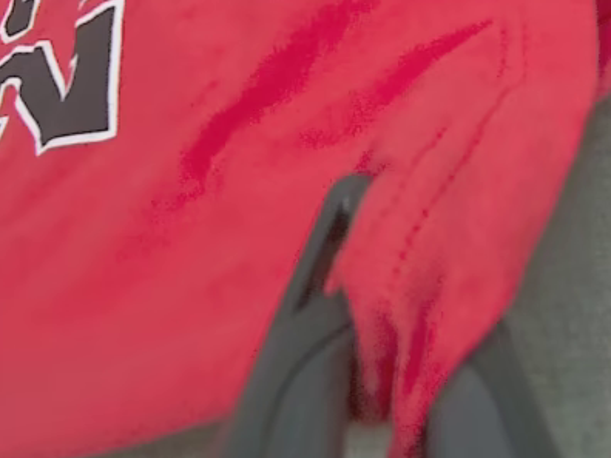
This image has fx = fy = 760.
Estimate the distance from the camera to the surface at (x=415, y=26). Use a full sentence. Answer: The range from the camera to the surface at (x=415, y=26) is 16.5 centimetres.
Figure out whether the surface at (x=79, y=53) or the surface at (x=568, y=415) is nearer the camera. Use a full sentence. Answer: In the depth comparison of the surface at (x=568, y=415) and the surface at (x=79, y=53), the closer one is the surface at (x=568, y=415).
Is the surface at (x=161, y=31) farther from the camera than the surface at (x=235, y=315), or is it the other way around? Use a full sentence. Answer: In this photo, of the surface at (x=161, y=31) and the surface at (x=235, y=315), the more distant one is the surface at (x=161, y=31).
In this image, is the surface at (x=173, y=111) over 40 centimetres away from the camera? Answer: No.
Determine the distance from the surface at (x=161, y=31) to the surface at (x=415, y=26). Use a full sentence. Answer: From the surface at (x=161, y=31) to the surface at (x=415, y=26) it is 8.0 centimetres.
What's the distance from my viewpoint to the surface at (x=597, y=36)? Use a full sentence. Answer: The depth of the surface at (x=597, y=36) is 13.0 centimetres.
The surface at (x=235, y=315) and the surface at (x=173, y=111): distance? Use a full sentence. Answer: From the surface at (x=235, y=315) to the surface at (x=173, y=111) it is 6.4 centimetres.
